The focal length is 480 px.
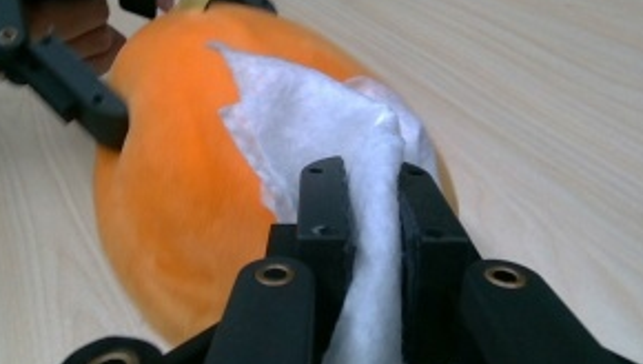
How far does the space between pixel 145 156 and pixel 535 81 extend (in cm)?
24.0

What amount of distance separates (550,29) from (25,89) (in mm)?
378

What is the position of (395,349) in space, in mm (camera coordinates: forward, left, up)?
(77, -12, -26)

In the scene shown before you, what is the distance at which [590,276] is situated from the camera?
19.6 cm

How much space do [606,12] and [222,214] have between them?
322 mm

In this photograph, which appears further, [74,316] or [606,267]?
[74,316]

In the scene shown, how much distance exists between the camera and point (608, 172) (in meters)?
0.229

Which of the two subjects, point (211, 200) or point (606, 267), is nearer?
point (211, 200)

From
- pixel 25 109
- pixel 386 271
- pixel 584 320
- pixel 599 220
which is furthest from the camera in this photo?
pixel 25 109

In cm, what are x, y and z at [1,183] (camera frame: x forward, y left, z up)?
(28.8, 19.5, -0.1)

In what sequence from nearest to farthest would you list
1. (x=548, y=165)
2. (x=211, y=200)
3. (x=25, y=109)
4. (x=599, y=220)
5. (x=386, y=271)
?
(x=386, y=271) < (x=211, y=200) < (x=599, y=220) < (x=548, y=165) < (x=25, y=109)

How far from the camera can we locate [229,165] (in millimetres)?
106

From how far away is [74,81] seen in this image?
14.4cm

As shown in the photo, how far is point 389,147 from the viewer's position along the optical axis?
10.1 centimetres

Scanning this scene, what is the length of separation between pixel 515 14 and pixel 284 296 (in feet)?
1.072

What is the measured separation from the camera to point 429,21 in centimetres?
34.0

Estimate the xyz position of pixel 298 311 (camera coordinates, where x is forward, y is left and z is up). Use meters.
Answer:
(0.062, 0.003, -0.016)

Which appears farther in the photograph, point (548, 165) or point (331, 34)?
point (331, 34)

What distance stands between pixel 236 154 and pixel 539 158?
184 millimetres

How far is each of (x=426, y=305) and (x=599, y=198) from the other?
0.181 meters

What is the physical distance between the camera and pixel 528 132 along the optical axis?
25.4 cm

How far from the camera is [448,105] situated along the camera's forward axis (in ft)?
0.908

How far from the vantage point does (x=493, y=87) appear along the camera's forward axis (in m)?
0.282
